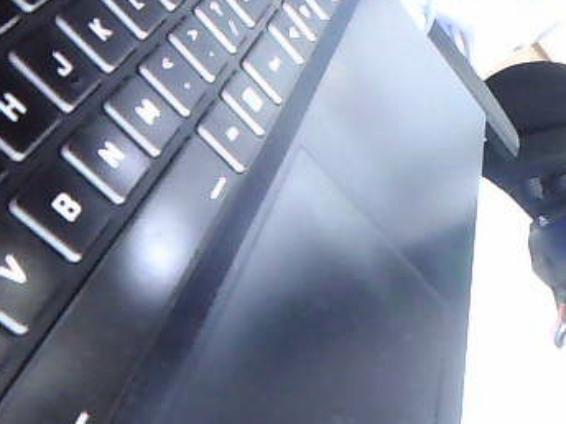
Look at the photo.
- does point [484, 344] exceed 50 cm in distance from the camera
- Nope
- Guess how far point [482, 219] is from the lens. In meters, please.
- Somewhere near 0.48 m.
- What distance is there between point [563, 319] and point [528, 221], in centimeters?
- Estimated: 10 cm.
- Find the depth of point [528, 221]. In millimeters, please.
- 538 mm from the camera.
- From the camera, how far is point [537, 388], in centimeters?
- It's roughly 41 cm from the lens.
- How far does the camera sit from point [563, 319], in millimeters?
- 464 mm from the camera.
